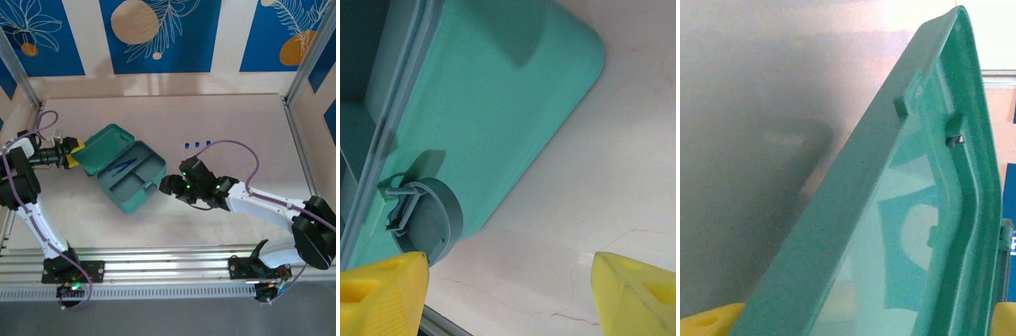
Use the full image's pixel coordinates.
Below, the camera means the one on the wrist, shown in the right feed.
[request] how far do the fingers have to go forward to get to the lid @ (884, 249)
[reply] Roughly 5.6 centimetres
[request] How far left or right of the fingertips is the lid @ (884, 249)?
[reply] Right: 0.6 centimetres
